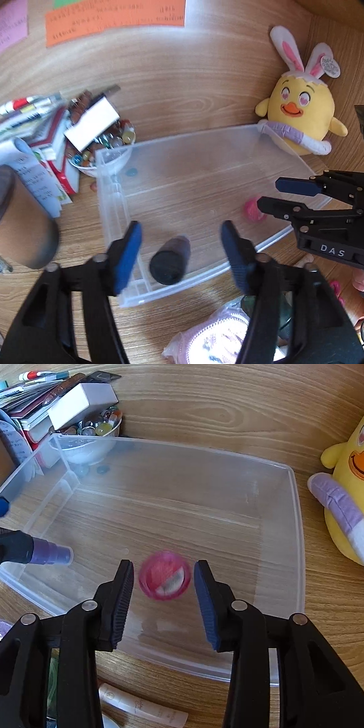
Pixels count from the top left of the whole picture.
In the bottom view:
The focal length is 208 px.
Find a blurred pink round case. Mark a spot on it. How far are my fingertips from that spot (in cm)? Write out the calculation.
Where the fingertips would meet: at (164, 573), depth ≈ 12.9 cm
Blurred pink round case: at (164, 578), depth ≈ 16.6 cm
Forward = object depth - fingertip depth = 16.6 - 12.9 = 3.7 cm
Right of the fingertips ≈ 0.0 cm
Down from the fingertips ≈ 1.5 cm
Straight-line distance = √(forward² + right² + down²) = √(3.7² + 0.0² + 1.5²) = 4.0 cm
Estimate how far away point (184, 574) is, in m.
0.17
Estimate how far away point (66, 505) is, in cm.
23.9
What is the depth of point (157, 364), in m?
0.21
